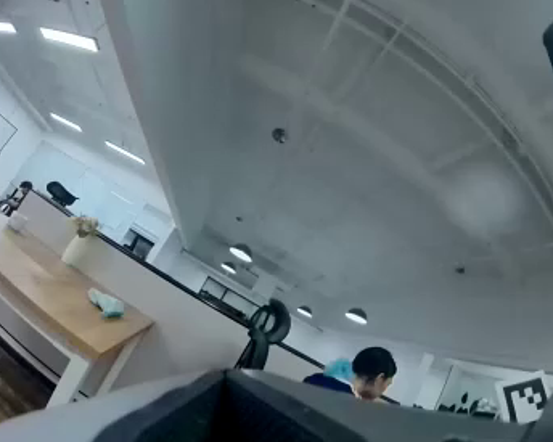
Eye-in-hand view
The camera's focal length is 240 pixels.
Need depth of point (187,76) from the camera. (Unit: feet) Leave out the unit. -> 7.0
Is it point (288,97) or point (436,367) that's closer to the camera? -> point (288,97)
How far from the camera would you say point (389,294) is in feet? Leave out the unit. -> 18.7
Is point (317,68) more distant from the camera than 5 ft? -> Yes
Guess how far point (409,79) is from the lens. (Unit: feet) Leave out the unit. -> 7.4
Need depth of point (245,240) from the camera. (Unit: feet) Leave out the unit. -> 21.3
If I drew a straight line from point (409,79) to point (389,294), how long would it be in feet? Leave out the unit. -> 16.0
